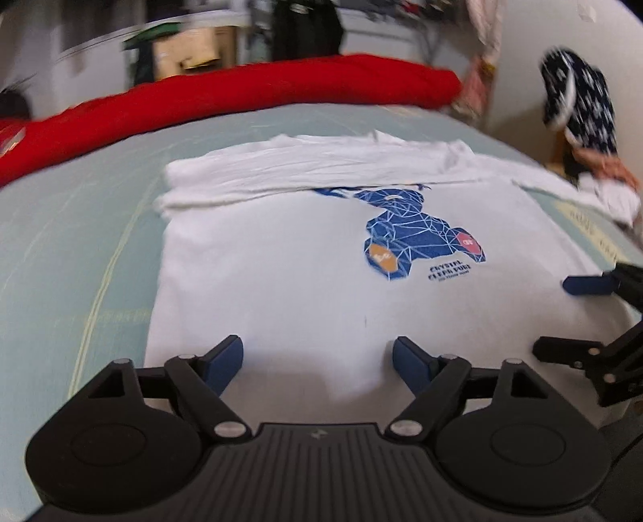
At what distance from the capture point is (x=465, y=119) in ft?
5.853

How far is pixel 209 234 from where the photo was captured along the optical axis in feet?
0.740

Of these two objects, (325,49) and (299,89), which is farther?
(325,49)

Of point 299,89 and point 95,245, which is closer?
point 95,245

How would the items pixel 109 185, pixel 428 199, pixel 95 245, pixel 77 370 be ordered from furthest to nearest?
pixel 109 185 > pixel 428 199 > pixel 95 245 > pixel 77 370

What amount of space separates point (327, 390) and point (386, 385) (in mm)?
29

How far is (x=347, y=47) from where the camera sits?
6.539 feet

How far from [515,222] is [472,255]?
4.17 inches

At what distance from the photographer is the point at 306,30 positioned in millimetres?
1140

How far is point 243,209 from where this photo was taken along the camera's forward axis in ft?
0.830

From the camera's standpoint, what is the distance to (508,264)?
21.1cm

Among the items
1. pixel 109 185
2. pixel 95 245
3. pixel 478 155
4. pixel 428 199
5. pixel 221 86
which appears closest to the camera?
pixel 95 245

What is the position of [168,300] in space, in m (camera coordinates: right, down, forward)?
(-0.094, 0.018, 0.170)

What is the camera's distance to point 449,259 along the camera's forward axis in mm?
209

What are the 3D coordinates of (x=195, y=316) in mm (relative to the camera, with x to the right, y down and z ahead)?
(-72, 26, 164)

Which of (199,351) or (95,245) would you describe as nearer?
(199,351)

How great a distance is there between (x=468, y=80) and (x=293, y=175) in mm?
2058

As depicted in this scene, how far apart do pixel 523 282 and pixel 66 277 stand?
0.375 meters

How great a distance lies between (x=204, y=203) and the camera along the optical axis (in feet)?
0.826

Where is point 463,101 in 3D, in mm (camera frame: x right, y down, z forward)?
(1022, -1197, 1692)

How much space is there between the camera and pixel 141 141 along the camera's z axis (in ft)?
1.648

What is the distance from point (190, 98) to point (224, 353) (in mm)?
670

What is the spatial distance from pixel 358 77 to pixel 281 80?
21.6 cm
